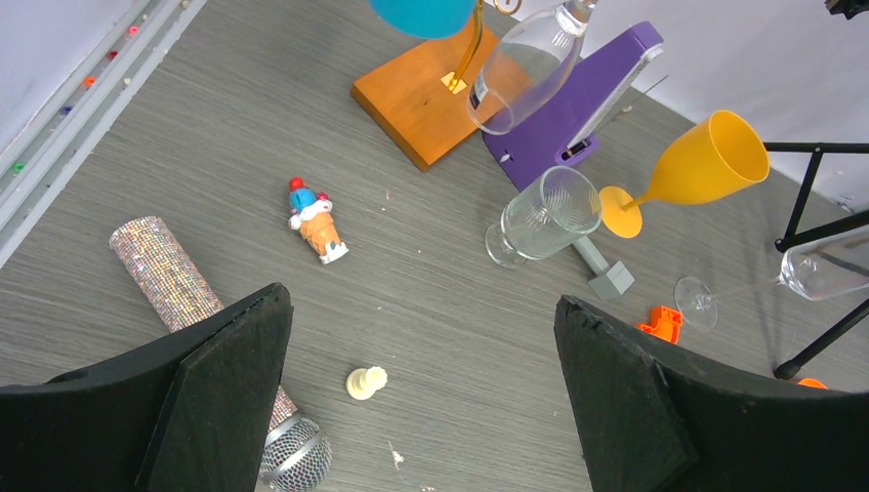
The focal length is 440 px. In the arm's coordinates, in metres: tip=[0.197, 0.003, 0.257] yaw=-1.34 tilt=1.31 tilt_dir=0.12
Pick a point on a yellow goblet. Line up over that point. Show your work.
Yellow goblet: at (713, 163)
Where the gripper would land: (314, 384)
Error right in the image ≈ 0.335 m
Error up in the image ≈ 0.204 m
Image right, in the arm's axes = (cos(yaw), sin(yaw)) = (cos(-1.34), sin(-1.34)) = (0.229, -0.973)
Image up, in the arm's axes = (-sin(yaw), cos(yaw)) = (0.973, 0.229)
Move = error right * image right + error up * image up = 0.335 * (0.229, -0.973) + 0.204 * (0.973, 0.229) = (0.275, -0.279) m
Goal = tip + move = (0.197, 0.003) + (0.275, -0.279) = (0.472, -0.276) m
Distance to move = sqrt(0.275^2 + (-0.279)^2) = 0.392 m
Lined up to begin with (within 0.02 m)? 0.392 >= 0.02, so no
